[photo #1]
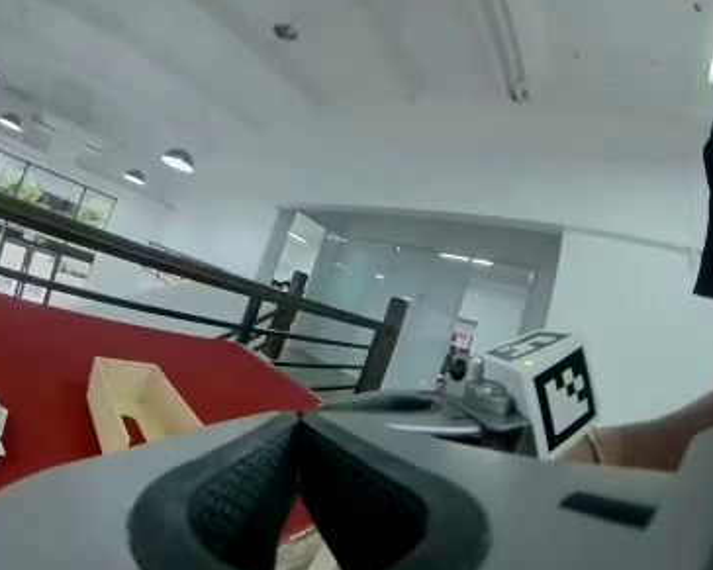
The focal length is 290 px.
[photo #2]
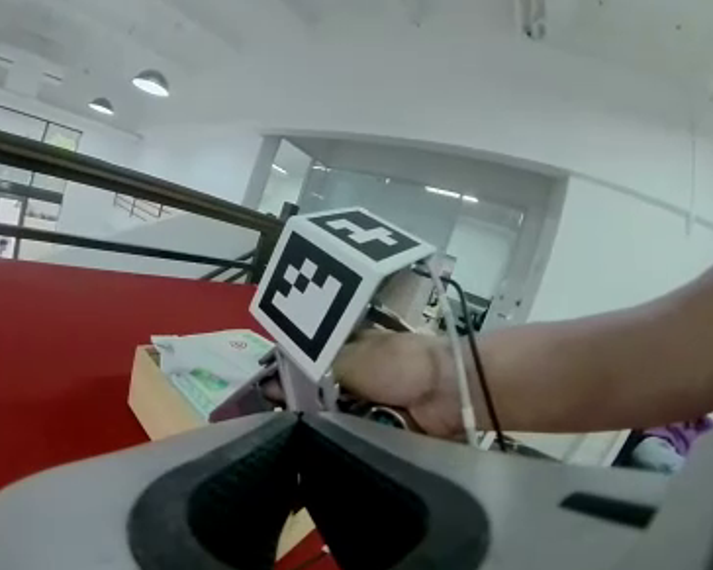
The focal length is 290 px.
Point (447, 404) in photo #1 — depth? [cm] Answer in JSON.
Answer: {"answer_cm": 21}
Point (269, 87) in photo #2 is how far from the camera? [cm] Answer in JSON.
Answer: {"answer_cm": 351}
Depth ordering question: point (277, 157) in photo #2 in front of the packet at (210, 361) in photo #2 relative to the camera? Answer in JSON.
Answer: {"answer": false}
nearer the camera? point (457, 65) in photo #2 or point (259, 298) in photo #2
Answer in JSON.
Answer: {"answer": "point (259, 298) in photo #2"}
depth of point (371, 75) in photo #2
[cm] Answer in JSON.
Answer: {"answer_cm": 292}
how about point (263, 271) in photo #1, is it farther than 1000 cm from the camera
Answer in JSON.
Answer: {"answer": false}
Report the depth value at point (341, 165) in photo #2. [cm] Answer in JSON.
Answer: {"answer_cm": 498}
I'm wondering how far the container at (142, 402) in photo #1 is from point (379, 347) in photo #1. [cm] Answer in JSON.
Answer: {"answer_cm": 238}
